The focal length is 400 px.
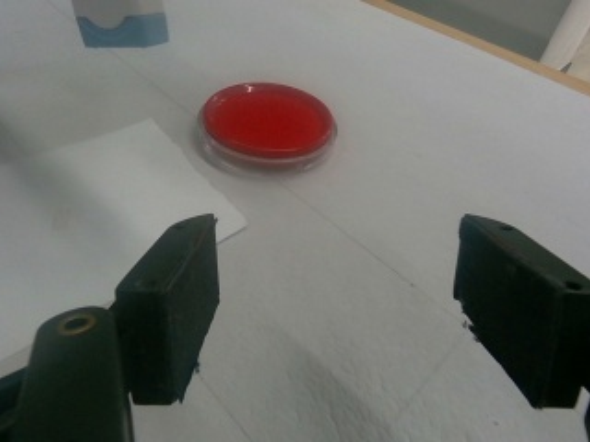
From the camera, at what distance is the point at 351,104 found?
0.923ft

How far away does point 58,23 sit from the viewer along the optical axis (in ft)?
1.058

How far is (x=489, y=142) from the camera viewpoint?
0.869 ft

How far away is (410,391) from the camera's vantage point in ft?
0.461

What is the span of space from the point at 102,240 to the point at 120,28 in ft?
0.290

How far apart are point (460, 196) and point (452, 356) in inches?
3.97

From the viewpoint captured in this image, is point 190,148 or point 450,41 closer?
point 190,148

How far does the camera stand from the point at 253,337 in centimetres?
14.9

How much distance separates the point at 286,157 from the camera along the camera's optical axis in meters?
0.209

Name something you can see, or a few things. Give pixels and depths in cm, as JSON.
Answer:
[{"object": "block", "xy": [120, 24], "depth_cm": 12.3}, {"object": "paper", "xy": [30, 242], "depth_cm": 16.8}, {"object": "dish", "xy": [268, 124], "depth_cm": 22.8}]

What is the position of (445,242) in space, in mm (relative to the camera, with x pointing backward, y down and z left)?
(-195, 10, -74)

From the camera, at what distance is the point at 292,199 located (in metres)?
0.204

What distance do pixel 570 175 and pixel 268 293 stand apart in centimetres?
21.2

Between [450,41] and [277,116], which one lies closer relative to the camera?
[277,116]

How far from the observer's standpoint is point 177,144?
8.90 inches

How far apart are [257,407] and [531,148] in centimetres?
24.5

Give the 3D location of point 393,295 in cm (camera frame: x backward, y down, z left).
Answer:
(-16.9, 3.2, -4.2)

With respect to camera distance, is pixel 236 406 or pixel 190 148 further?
pixel 190 148
